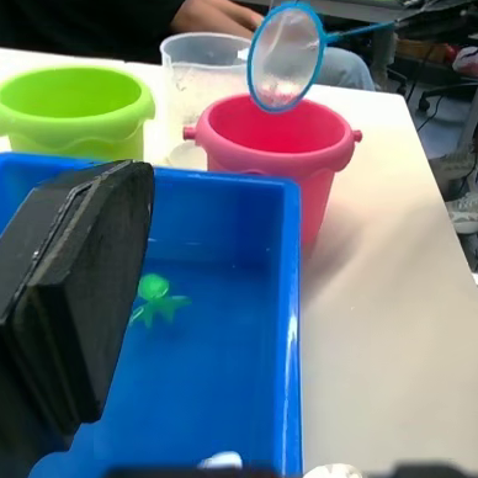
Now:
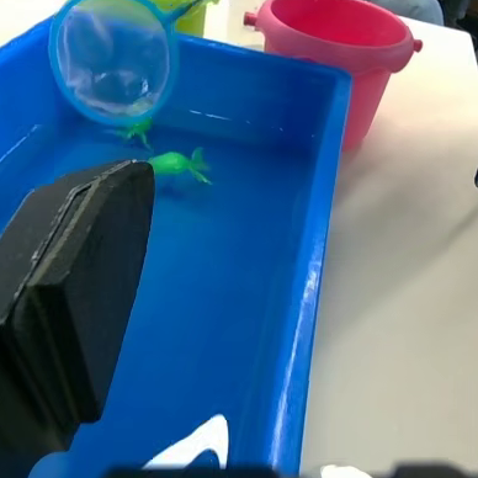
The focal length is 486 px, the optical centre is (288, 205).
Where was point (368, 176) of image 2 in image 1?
[330, 271]
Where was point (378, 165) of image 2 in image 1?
[338, 257]
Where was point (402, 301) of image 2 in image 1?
[385, 413]
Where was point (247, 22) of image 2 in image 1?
[186, 137]
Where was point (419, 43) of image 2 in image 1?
[359, 134]
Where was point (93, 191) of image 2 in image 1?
on the gripper
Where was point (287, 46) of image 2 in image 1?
[232, 161]
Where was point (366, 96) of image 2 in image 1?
[316, 196]
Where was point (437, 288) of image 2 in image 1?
[417, 390]
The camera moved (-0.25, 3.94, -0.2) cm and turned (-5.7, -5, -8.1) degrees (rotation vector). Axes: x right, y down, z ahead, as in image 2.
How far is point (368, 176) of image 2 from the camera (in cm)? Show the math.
In image 1: (330, 271)
Lens distortion: small
With the camera's turn undone = (330, 271) rotated by (5.7, 5, 8.1) degrees = (366, 231)
Parallax in y = 231 - 176 = 55 px
Pixels from centre = 231 - 205 = 26 px
Depth = (focal length × move down - pixels from centre × move ahead) / parallax = (486 × 3.94 - 26 × (-0.2)) / 55 = (1914.84 - (-5.2)) / 55 = 1920.04 / 55 = 34.9 cm
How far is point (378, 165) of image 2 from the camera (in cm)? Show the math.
In image 1: (338, 257)
Lens distortion: small
With the camera's turn undone = (338, 257) rotated by (5.7, 5, 8.1) degrees = (376, 218)
Parallax in y = 218 - 165 = 53 px
Pixels from centre = 218 - 205 = 13 px
Depth = (focal length × move down - pixels from centre × move ahead) / parallax = (486 × 3.94 - 13 × (-0.2)) / 53 = (1914.84 - (-2.6)) / 53 = 1917.44 / 53 = 36.2 cm
